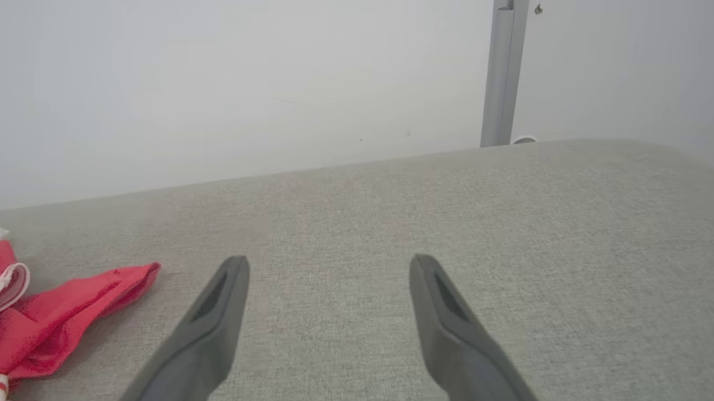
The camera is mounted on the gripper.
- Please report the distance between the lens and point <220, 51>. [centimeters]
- 46.4 cm from the camera.
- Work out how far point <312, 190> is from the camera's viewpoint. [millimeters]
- That's 334 mm.
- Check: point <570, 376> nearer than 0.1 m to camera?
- No.
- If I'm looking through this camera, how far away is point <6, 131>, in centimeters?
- 46.3 cm, roughly.
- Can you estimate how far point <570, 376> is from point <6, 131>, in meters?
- Around 0.636 m.
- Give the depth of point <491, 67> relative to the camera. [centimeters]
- Estimated at 53.7 cm.
